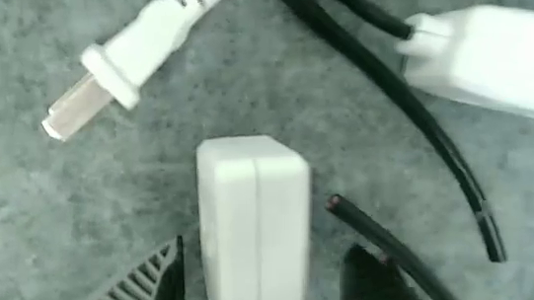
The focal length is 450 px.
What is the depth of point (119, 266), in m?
0.114
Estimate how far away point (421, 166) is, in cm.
12.4
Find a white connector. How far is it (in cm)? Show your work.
Pixel: (478, 55)
Endpoints: (468, 103), (480, 6)
Apparent size = sqrt((480 - 468)^2 + (103 - 6)^2) = 98 px
Actual size: about 2.3 cm
Depth = focal length * actual size / apparent size = 450 * 2.3 / 98 = 10.6 cm
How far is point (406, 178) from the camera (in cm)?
12.4
